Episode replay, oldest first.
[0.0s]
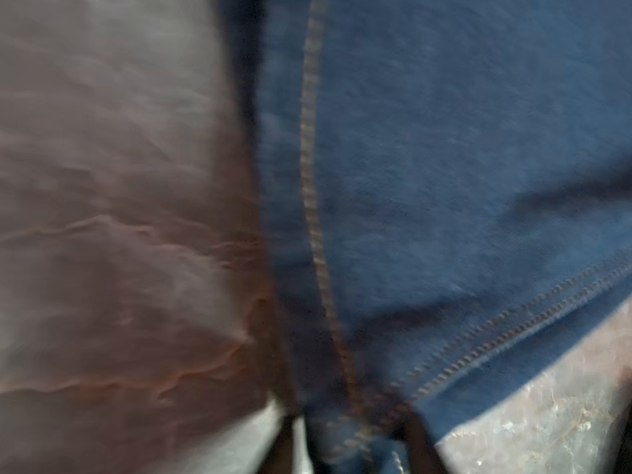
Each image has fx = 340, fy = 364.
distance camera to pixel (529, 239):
110 millimetres.
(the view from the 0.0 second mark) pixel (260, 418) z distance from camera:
106 millimetres.
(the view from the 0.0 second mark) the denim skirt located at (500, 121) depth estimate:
100 millimetres.
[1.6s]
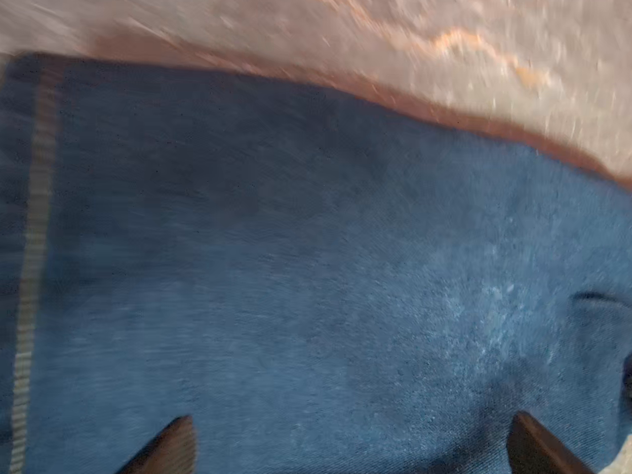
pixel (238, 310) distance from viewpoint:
156 millimetres.
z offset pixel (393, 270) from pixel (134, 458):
90 millimetres.
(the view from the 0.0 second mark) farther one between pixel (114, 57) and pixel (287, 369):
Pixel (287, 369).
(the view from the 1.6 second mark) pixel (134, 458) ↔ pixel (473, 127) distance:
206 millimetres.
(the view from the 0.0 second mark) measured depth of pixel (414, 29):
85 millimetres.
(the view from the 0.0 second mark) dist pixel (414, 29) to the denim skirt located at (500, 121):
38 millimetres.
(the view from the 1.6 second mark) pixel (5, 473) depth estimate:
153 millimetres.
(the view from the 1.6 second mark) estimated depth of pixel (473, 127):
194 millimetres.
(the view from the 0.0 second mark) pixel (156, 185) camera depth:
86 millimetres.
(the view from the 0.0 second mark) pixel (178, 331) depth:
93 millimetres.
